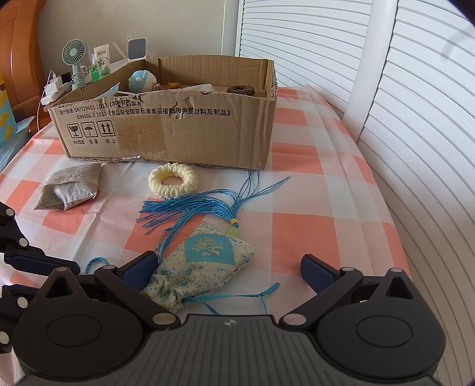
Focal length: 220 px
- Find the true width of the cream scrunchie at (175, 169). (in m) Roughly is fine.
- 0.04 meters
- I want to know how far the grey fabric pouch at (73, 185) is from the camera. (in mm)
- 174 millimeters
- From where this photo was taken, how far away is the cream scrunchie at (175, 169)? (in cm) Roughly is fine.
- 20 centimeters
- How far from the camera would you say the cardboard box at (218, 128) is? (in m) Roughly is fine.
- 0.18 meters
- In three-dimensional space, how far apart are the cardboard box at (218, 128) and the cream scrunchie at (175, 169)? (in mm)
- 57 millimeters
